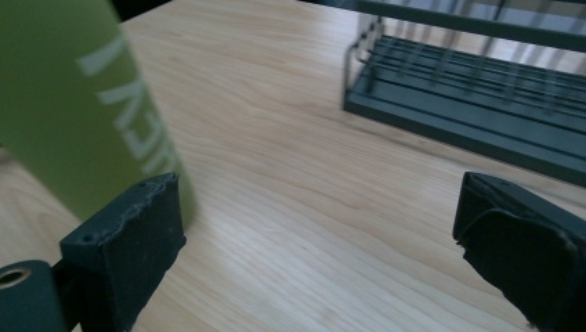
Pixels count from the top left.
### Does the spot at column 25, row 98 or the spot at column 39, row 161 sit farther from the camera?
the spot at column 39, row 161

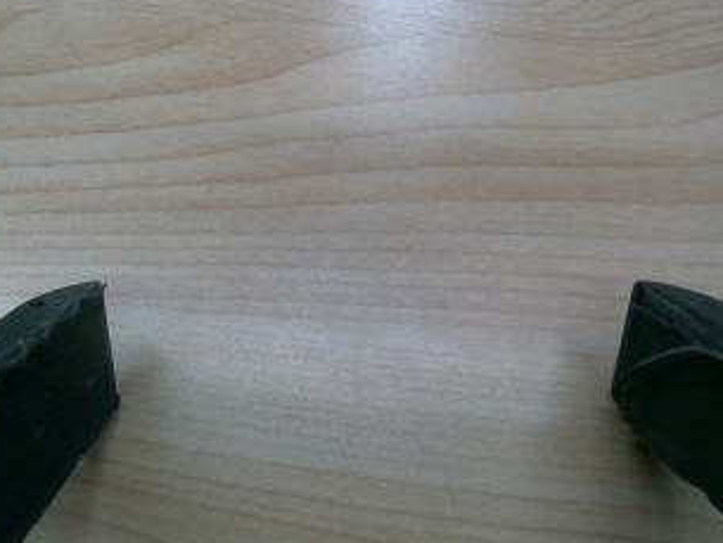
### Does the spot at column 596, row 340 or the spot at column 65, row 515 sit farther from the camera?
the spot at column 596, row 340

